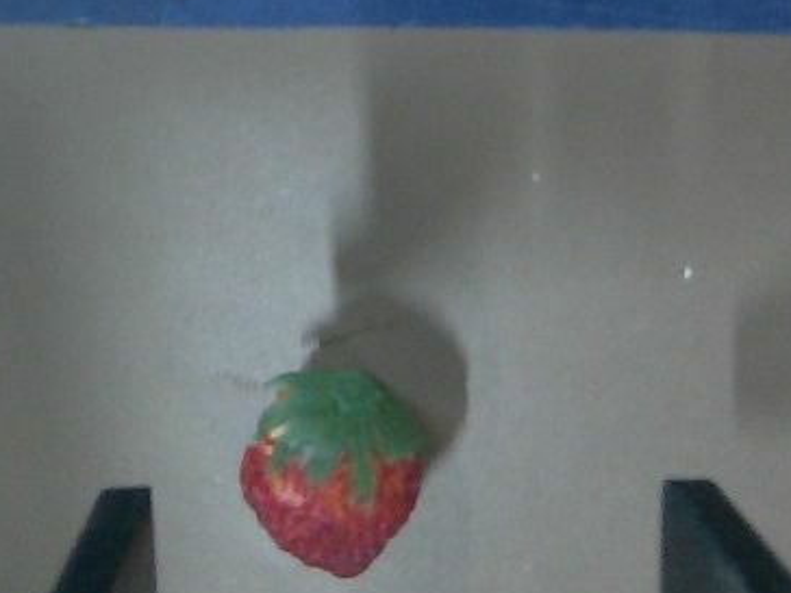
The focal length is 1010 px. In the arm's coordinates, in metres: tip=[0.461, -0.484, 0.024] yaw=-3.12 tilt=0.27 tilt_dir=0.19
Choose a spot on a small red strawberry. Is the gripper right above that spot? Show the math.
Small red strawberry: pixel (331, 465)
Going straight down, the gripper lands at: (414, 495)
Gap right in the picture ≈ -0.013 m
Gap up in the picture ≈ 0.006 m
Picture right, in the arm's axes = (cos(yaw), sin(yaw)) = (cos(-3.12), sin(-3.12)) = (-1.000, -0.022)
Picture up, in the arm's axes = (-sin(yaw), cos(yaw)) = (0.022, -1.000)
Move = gap right × picture right + gap up × picture up = -0.013 × (-1.000, -0.022) + 0.006 × (0.022, -1.000) = (0.013, -0.006) m
Goal = tip + move = (0.461, -0.484) + (0.013, -0.006) = (0.474, -0.490) m
Length of the move = √(0.013² + (-0.006)²) = 0.014 m
Lined up (within 0.02 m)? 0.014 < 0.02, so yes
